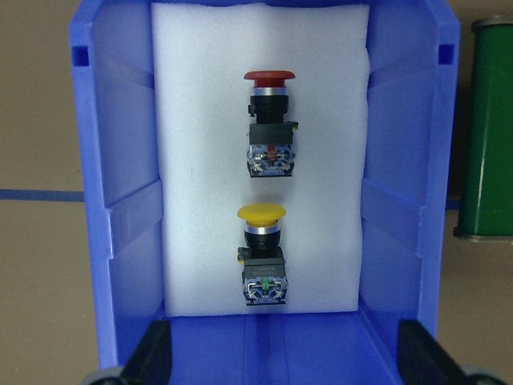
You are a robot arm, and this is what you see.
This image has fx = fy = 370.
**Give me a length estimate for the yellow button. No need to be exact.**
35mm

